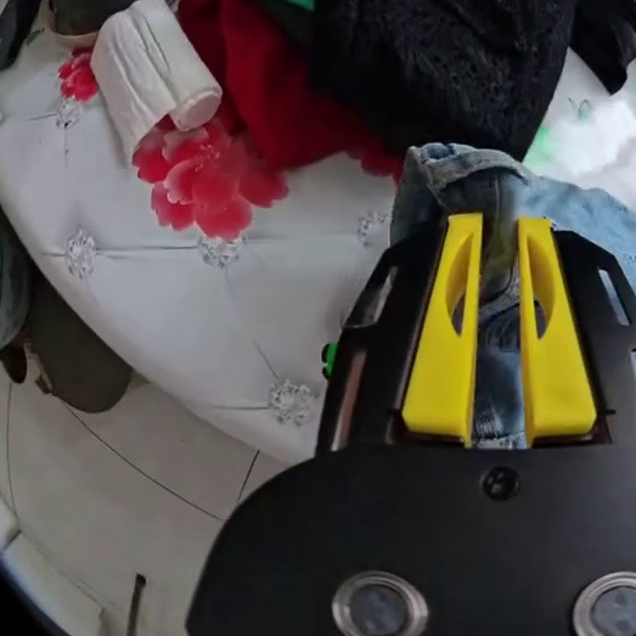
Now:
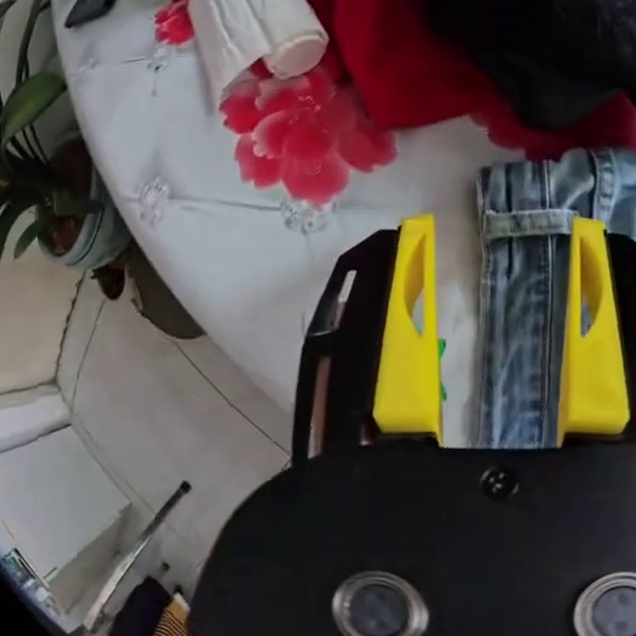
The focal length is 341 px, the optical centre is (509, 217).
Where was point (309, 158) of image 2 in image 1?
[216, 200]
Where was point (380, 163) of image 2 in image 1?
[276, 198]
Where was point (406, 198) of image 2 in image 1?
[302, 227]
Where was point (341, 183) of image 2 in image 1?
[246, 219]
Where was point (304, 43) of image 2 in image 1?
[205, 98]
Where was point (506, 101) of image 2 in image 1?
[373, 138]
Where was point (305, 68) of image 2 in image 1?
[204, 120]
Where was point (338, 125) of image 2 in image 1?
[237, 169]
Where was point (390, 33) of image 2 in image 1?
[277, 88]
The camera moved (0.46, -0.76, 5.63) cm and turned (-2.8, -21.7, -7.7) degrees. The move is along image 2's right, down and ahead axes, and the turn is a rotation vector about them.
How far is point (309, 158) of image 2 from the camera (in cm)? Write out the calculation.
In image 1: (216, 200)
Lens distortion: too large to triangulate
Depth ≈ 17.5 cm
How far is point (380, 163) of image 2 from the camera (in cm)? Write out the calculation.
In image 1: (276, 198)
Lens distortion: too large to triangulate
Depth ≈ 18.8 cm
